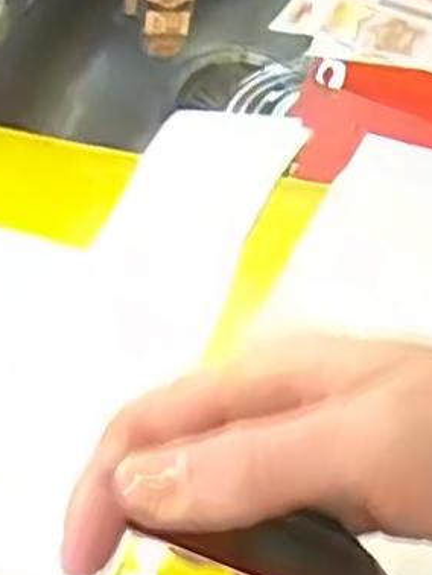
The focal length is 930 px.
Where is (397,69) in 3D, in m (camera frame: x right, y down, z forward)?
(0.108, -0.128, 0.559)

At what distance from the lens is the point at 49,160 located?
1.676ft

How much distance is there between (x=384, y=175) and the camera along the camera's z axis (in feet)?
1.645

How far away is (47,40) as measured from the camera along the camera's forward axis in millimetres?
779

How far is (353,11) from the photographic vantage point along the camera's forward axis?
58.9cm

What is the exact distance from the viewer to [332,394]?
208 millimetres

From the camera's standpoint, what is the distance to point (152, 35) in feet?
2.271

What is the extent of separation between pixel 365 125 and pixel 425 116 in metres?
0.036

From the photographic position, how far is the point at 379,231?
514 mm

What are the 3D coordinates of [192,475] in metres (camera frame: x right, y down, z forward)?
(-0.005, 0.042, 0.205)

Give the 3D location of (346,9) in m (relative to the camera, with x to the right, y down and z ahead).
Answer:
(0.082, -0.170, 0.592)

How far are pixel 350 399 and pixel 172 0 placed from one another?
0.566 meters

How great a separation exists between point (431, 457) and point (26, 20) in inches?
25.78

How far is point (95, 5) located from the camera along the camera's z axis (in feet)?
2.556

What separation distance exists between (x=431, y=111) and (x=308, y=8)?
12.0cm

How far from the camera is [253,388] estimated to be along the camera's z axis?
224 millimetres

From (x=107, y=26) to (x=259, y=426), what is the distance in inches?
24.71
